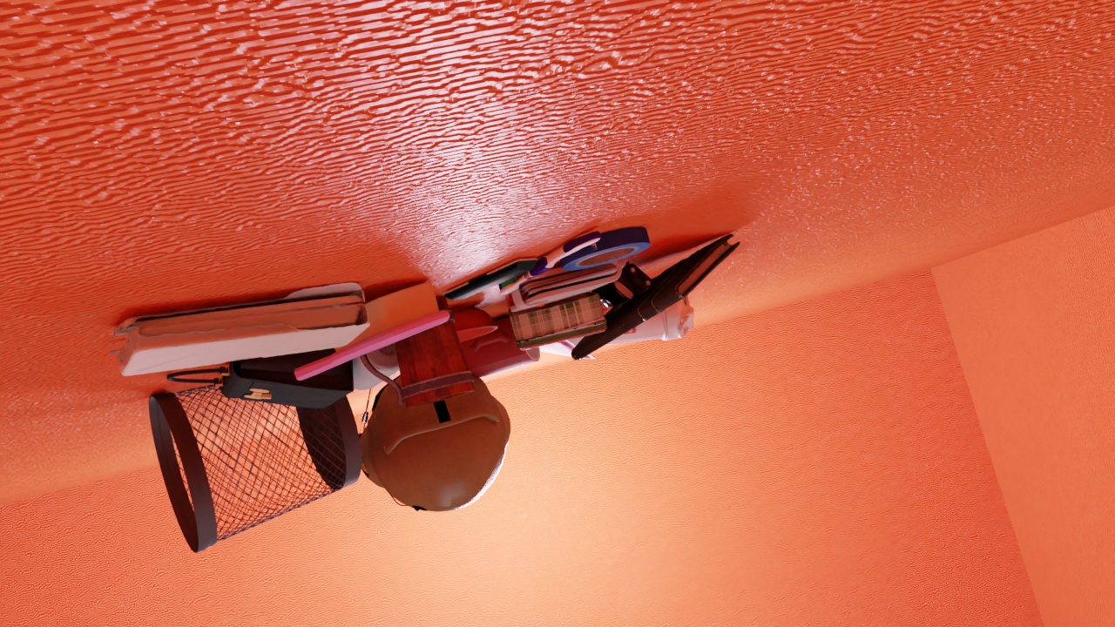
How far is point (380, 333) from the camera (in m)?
0.808
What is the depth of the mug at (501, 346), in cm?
121.1
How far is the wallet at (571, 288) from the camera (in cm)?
90.8
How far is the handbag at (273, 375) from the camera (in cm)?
97.9
